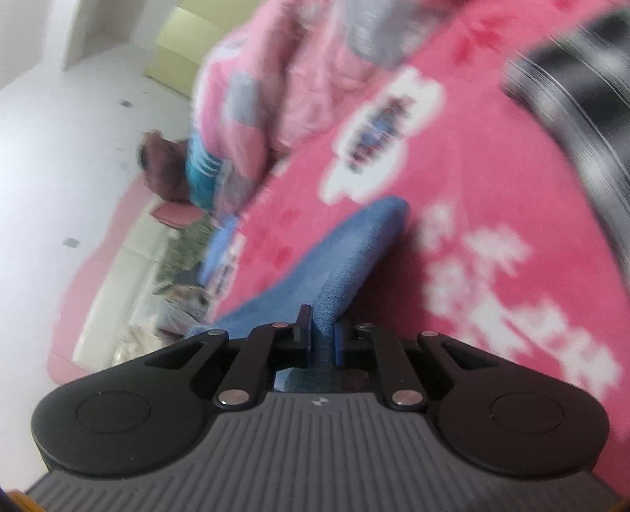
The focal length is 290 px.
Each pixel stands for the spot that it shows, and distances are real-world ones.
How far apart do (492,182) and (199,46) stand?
7.723 feet

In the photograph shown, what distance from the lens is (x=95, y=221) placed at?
49.58 inches

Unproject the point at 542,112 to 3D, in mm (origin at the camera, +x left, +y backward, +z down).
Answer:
(-139, -131, -82)

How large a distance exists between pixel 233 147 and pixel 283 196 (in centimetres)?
27.3

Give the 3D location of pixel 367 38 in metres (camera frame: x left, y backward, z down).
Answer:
(-0.084, -0.424, -0.363)

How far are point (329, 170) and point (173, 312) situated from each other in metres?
0.564

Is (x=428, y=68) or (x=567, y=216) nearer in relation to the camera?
(x=567, y=216)

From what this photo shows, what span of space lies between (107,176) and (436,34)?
5.941ft

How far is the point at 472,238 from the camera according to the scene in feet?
0.579

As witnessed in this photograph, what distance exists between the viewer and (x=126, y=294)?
114.9 centimetres

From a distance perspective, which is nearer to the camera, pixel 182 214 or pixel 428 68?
pixel 428 68

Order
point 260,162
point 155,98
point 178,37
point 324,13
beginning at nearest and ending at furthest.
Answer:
point 324,13 → point 260,162 → point 178,37 → point 155,98

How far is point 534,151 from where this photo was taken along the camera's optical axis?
6.10 inches

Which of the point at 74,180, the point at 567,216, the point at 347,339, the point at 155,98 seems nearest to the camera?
the point at 347,339

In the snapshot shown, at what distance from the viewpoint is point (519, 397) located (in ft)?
0.160

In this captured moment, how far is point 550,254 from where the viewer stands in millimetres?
122

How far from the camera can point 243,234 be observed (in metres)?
0.833

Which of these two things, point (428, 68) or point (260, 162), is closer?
point (428, 68)

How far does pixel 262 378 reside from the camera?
65 millimetres

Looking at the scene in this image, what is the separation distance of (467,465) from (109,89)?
8.716ft

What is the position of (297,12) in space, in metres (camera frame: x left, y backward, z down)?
(0.062, -0.619, -0.632)

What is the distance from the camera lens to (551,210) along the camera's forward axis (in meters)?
0.130

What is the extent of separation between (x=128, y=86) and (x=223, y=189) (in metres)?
1.890
